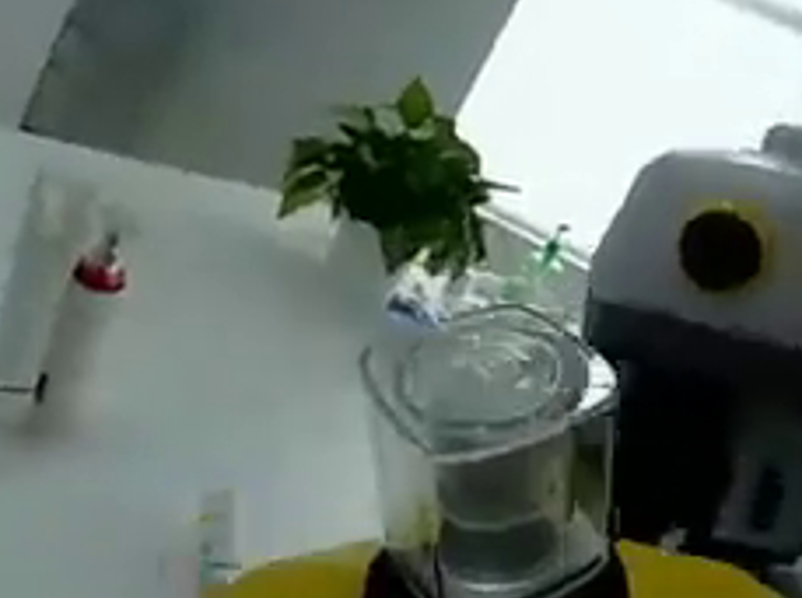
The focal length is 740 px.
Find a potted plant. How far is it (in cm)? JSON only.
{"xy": [393, 180], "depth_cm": 121.9}
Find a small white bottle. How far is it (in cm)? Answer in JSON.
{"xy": [215, 533], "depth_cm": 45.0}
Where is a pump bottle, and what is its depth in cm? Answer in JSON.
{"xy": [485, 533], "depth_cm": 9.3}
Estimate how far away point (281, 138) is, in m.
2.976
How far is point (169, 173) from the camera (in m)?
1.451
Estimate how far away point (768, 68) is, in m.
2.527
